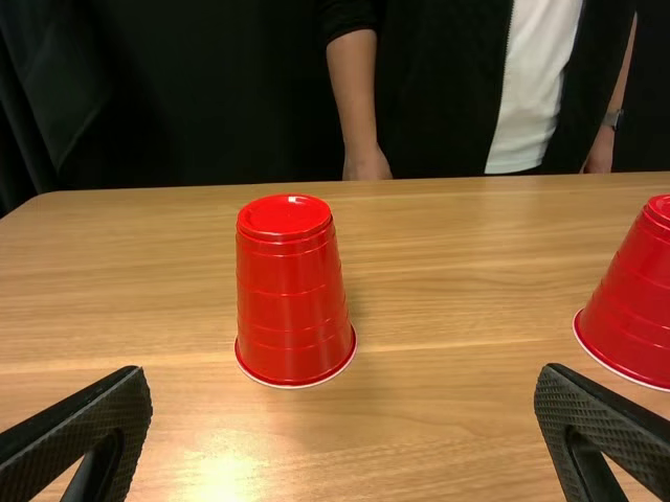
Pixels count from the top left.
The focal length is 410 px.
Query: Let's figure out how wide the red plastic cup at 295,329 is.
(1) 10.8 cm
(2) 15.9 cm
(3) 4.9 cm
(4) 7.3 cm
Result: 4
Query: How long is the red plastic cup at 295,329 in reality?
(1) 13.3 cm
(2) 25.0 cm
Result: 1
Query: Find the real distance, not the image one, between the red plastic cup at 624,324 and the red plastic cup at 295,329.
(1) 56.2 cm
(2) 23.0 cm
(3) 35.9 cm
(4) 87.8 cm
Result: 2
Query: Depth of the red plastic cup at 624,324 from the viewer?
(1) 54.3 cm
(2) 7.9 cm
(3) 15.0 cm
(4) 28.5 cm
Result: 4
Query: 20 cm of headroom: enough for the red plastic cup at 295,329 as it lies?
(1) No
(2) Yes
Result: 2
